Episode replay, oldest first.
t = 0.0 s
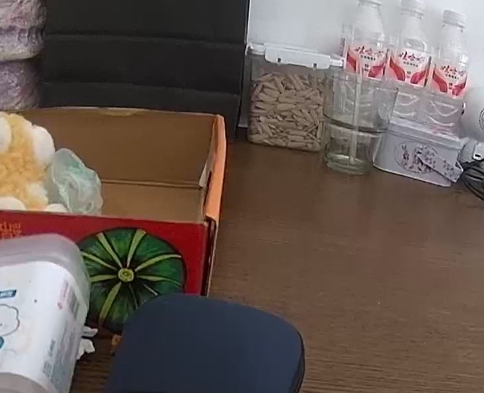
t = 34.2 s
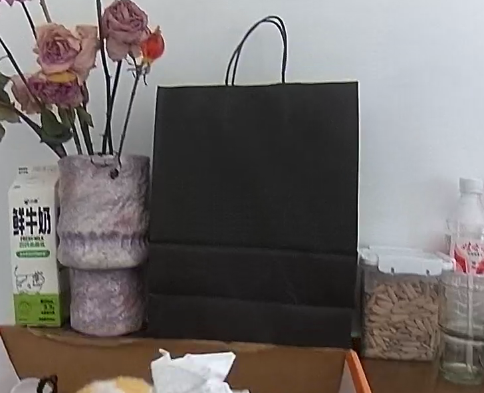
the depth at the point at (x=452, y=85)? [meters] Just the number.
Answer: 0.65
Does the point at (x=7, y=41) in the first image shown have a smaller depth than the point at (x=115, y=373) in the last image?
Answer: No
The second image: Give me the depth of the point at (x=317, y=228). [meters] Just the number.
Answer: 0.57
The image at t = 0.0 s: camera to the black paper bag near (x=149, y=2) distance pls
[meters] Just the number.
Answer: 0.57
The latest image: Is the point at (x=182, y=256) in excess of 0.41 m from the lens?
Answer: Yes
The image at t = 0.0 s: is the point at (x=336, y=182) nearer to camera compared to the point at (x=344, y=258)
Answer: No
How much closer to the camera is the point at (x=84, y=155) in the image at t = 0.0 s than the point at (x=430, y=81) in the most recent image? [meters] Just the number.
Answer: 0.21
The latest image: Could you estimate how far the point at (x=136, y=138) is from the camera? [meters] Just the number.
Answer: 0.71
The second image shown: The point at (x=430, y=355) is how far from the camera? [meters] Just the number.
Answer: 0.55
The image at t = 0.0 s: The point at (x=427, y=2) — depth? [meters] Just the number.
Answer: 0.65
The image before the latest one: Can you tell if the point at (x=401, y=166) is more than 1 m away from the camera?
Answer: No
